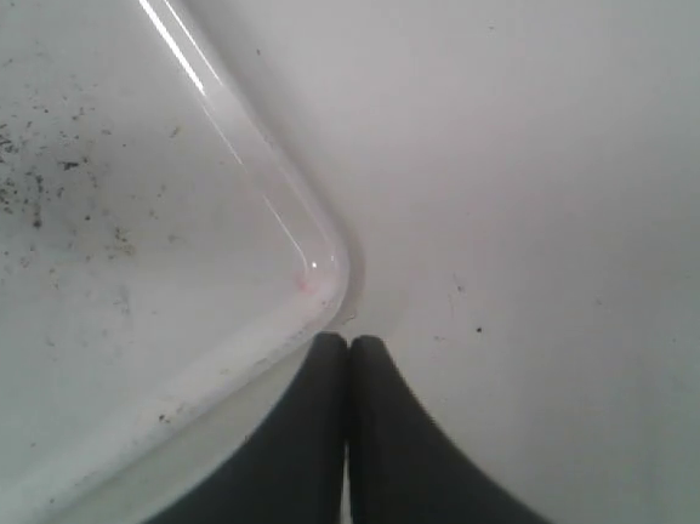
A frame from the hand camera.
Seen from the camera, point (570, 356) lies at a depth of 25.9 centimeters.
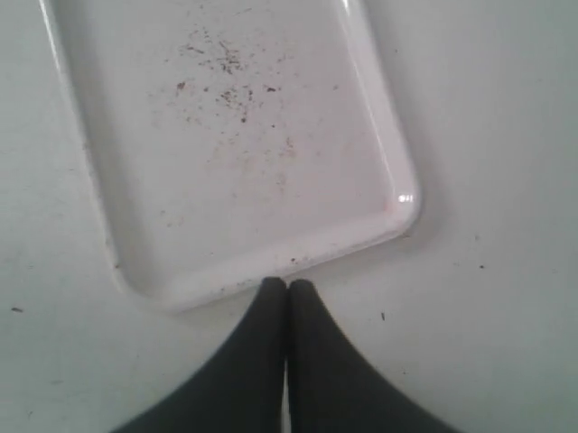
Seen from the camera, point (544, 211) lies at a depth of 31.2 centimeters.
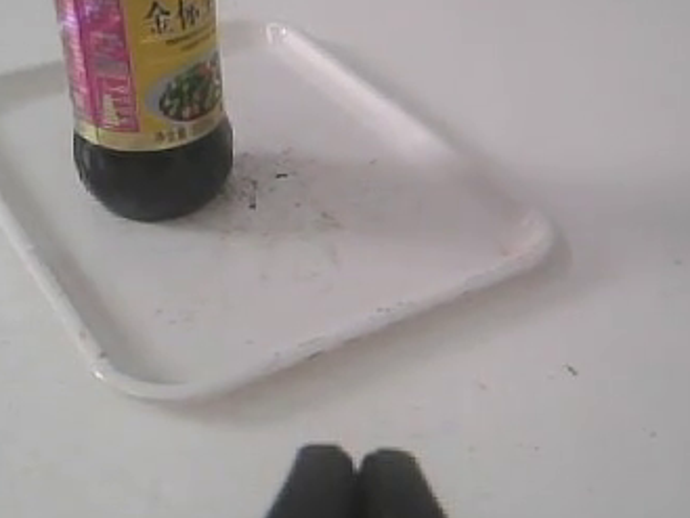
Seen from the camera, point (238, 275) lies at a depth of 40.6 centimeters.
